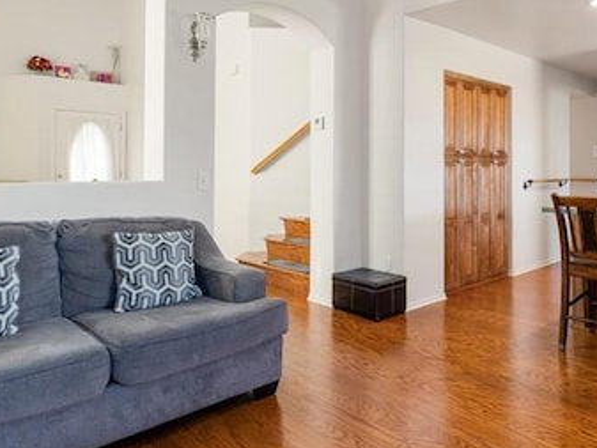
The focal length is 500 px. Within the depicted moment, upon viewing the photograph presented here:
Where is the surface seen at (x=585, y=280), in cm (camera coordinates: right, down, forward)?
(204, 41, 327)

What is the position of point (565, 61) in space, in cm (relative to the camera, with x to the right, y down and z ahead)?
(321, -196, 536)

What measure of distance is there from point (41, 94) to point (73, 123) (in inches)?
18.5

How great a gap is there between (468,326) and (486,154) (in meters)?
2.07

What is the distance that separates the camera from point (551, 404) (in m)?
2.38

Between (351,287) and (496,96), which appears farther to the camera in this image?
(496,96)

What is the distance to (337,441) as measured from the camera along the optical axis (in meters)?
2.28

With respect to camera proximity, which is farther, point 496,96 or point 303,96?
point 303,96

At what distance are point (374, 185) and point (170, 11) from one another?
6.91 ft

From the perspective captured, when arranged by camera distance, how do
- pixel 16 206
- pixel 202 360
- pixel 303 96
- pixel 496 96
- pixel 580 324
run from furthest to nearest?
pixel 303 96, pixel 496 96, pixel 580 324, pixel 16 206, pixel 202 360

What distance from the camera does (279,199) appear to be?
6.39 m

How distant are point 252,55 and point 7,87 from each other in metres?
2.83

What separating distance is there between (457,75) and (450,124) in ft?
1.63

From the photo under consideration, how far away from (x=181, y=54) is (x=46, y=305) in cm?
164

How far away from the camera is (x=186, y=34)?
333cm

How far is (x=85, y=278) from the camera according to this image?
2.83m

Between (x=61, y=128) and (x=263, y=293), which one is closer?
(x=263, y=293)

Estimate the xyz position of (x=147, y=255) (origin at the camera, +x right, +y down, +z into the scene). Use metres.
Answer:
(-0.74, 0.15, 2.83)

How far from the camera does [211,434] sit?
2479 mm

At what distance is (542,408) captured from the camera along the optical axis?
2.35 metres

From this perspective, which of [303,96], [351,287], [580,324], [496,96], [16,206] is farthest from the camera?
[303,96]

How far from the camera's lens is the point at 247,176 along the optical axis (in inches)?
259

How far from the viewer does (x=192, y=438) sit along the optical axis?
2.47 meters
